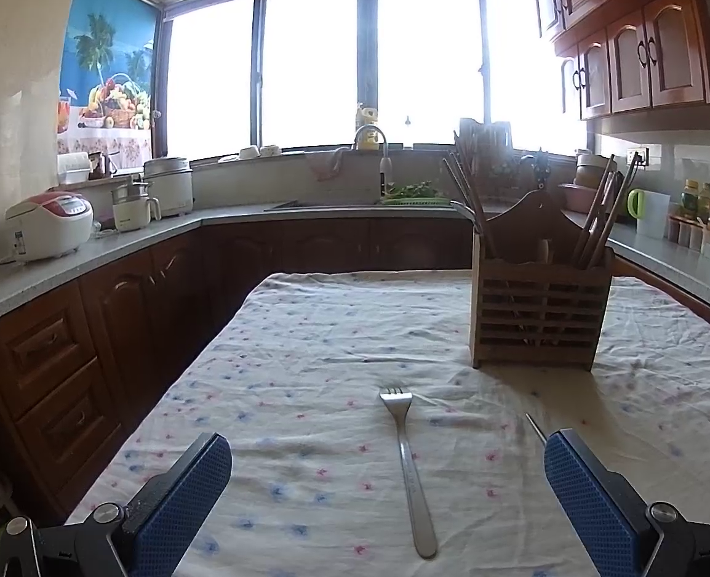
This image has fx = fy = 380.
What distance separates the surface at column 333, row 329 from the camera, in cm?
48.5 centimetres
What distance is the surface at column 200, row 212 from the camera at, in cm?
179.0 centimetres
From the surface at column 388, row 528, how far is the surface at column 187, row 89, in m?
2.577 metres
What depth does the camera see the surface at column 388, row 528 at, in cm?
19.5 centimetres
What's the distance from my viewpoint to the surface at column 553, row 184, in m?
1.679 metres
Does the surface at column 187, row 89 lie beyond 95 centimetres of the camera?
yes
